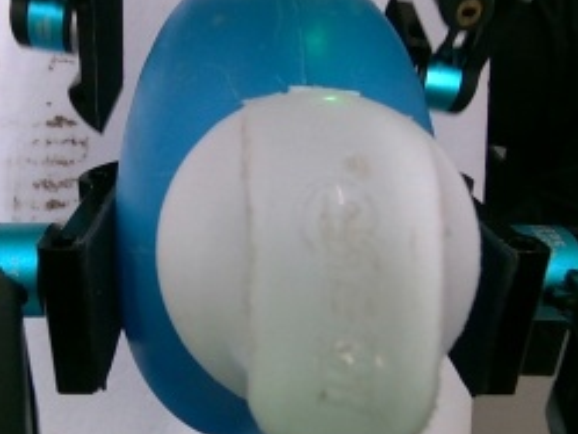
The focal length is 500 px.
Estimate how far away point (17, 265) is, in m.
0.080
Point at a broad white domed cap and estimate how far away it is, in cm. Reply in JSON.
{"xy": [319, 228], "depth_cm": 5.6}
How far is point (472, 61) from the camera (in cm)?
13.6
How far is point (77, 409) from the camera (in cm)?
27.4
